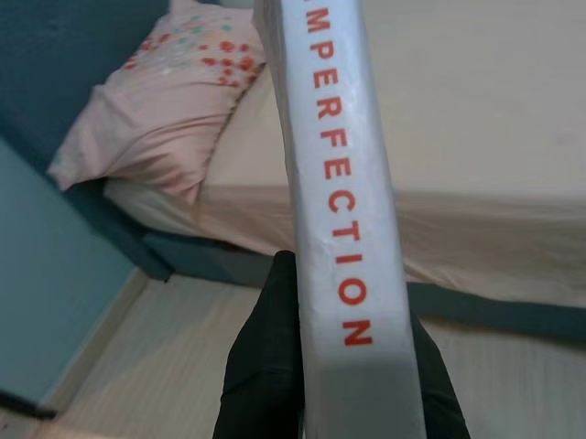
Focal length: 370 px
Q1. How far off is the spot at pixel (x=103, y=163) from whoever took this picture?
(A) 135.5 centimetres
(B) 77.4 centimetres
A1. (B)

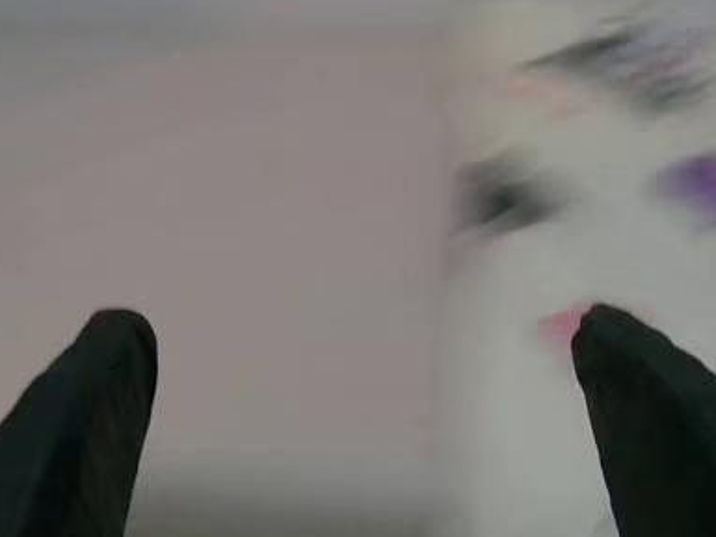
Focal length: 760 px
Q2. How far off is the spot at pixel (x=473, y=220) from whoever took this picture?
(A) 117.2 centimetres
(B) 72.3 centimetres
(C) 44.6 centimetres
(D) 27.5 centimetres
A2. (B)

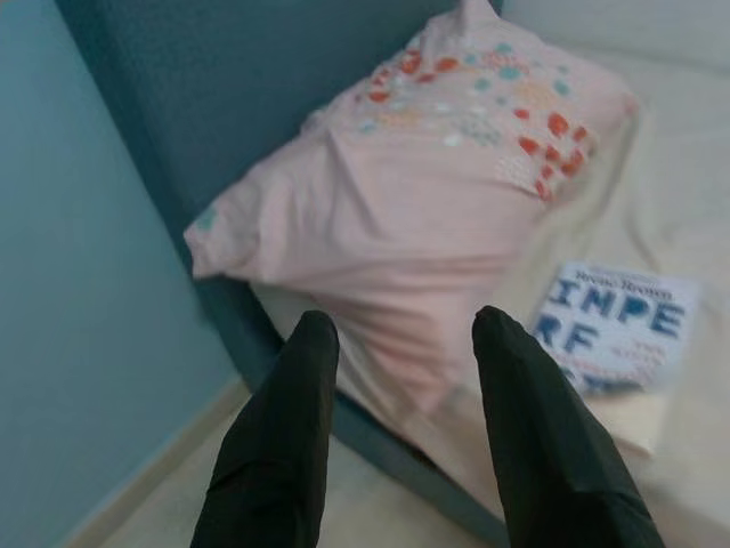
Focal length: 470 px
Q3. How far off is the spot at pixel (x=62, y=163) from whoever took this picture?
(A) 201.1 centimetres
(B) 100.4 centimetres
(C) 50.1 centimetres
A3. (C)

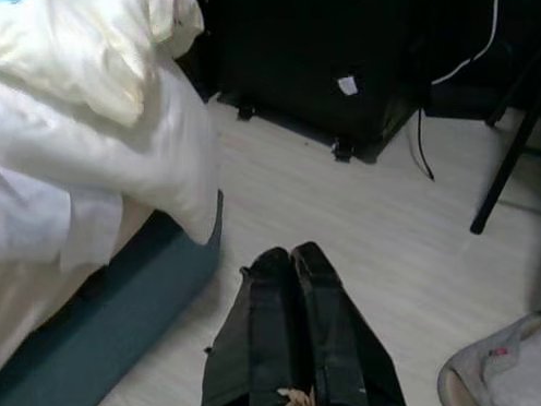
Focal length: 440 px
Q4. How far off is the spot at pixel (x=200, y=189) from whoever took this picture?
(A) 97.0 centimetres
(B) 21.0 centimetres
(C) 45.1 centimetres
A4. (C)

